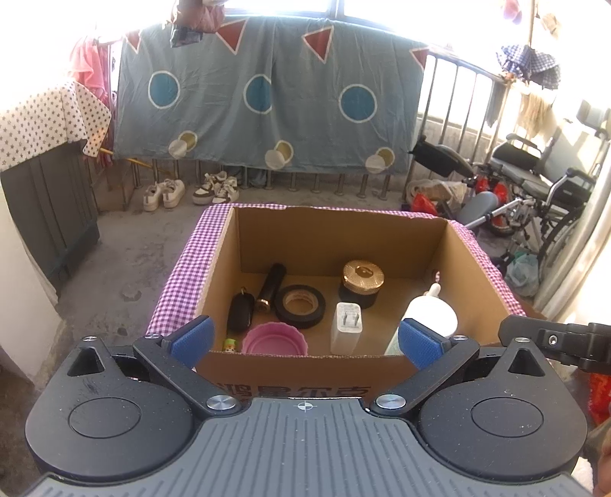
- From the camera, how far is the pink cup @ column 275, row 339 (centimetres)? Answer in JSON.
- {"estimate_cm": 31.3}
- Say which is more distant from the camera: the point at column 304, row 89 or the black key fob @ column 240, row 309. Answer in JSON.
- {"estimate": "point at column 304, row 89"}
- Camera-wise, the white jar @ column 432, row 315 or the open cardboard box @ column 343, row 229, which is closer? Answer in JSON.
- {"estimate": "white jar"}
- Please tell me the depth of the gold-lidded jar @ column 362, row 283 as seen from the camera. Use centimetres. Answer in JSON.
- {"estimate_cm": 35.2}
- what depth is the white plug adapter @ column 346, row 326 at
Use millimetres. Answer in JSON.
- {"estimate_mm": 292}
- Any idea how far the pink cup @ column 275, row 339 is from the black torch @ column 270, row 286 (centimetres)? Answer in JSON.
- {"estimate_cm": 7.7}
